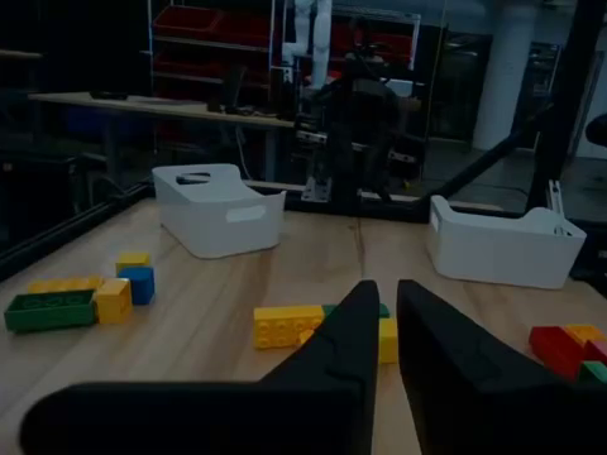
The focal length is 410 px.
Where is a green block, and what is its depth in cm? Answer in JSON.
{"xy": [55, 310], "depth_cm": 36.0}
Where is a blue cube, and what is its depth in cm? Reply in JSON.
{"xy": [139, 276], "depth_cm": 41.6}
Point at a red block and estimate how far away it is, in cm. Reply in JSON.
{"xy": [600, 351], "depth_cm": 37.4}
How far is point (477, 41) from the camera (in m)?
4.388
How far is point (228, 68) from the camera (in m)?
3.353
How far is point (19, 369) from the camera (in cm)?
31.8
